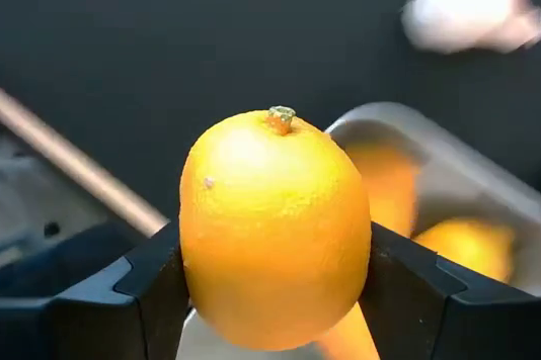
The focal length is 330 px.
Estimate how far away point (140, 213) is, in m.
0.299
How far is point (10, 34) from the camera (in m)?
0.295
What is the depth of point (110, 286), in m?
0.061
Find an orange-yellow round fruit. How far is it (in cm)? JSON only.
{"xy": [274, 223], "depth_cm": 7.1}
